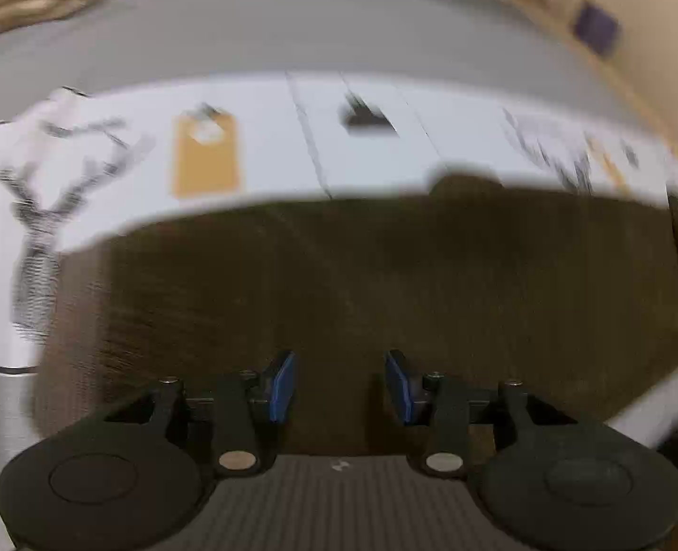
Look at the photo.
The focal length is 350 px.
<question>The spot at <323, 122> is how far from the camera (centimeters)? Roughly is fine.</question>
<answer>About 32 centimeters.</answer>
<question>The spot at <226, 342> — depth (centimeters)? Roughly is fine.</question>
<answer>It's 19 centimeters away.</answer>
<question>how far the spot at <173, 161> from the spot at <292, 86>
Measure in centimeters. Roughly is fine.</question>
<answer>Estimated: 16 centimeters.</answer>
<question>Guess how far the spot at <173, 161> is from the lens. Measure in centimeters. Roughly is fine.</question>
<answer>It's roughly 26 centimeters from the lens.</answer>
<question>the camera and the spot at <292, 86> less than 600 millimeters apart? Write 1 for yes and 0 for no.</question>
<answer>1</answer>
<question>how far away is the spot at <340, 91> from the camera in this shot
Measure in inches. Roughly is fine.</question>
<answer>The spot at <340, 91> sits about 14 inches away.</answer>
